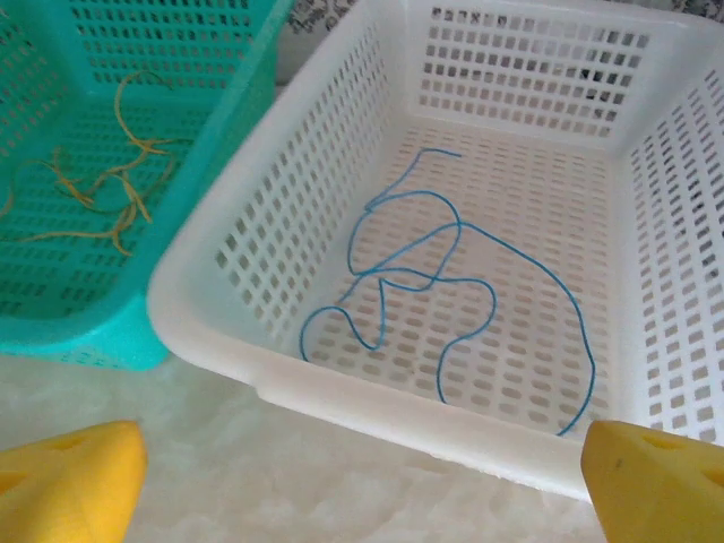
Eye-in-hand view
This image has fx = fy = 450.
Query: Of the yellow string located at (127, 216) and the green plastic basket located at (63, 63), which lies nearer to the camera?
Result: The yellow string.
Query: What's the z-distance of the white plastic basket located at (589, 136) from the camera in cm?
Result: 37.5 centimeters.
